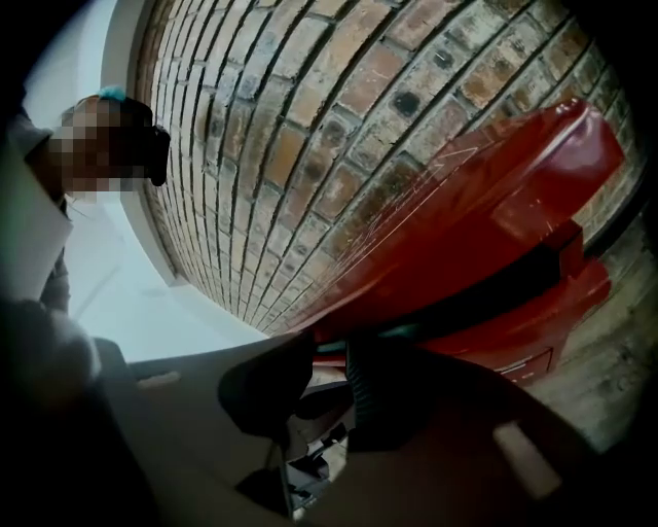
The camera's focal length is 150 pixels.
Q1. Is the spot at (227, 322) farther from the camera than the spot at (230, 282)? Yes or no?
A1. Yes.

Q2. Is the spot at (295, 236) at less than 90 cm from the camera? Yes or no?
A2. Yes.

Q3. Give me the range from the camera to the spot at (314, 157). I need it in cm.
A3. 23.0

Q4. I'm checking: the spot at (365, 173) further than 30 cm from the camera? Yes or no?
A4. No.

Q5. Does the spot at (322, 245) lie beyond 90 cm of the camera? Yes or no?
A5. No.

